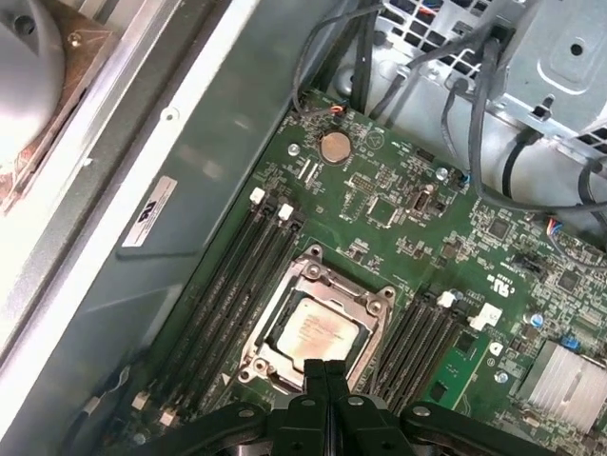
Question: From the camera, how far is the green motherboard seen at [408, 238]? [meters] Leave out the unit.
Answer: 0.253

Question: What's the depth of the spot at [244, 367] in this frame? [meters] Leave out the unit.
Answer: 0.242

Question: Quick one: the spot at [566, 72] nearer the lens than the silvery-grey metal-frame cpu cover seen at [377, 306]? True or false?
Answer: True.

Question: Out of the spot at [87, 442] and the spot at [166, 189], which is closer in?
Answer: spot at [166, 189]

